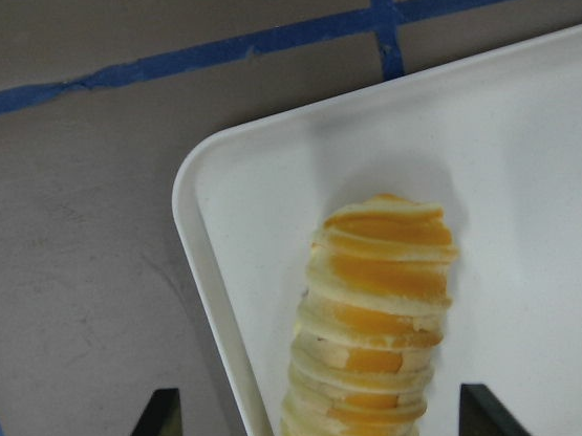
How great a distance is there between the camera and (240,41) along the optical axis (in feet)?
0.720

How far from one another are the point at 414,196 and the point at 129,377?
172mm

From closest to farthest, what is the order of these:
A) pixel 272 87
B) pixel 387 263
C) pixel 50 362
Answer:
pixel 387 263, pixel 272 87, pixel 50 362

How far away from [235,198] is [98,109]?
0.247 feet

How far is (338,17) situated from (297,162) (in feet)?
0.222

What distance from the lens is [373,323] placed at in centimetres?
20.3

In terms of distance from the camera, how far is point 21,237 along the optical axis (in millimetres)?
234

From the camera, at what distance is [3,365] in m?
0.247

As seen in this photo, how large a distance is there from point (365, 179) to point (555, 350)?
0.446 ft

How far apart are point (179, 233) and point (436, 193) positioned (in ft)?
0.405

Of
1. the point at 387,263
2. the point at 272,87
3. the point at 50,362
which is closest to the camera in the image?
the point at 387,263

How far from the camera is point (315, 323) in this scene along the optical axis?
0.212 m

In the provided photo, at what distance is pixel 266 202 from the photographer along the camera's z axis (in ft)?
0.763

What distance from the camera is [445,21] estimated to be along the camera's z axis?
0.723ft

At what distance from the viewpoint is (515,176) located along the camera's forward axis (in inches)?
9.21

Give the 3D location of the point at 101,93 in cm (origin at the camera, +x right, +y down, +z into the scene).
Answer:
(-8.7, -5.7, 22.2)

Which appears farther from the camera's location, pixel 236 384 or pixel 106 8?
pixel 236 384

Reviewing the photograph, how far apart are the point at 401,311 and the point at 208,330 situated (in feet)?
0.330

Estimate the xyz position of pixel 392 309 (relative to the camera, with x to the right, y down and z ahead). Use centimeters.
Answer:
(4.2, 3.8, 20.1)

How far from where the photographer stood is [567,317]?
9.82 inches

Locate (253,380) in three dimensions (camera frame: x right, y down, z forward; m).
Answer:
(-0.020, 0.085, 0.251)

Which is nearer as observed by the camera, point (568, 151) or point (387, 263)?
point (387, 263)
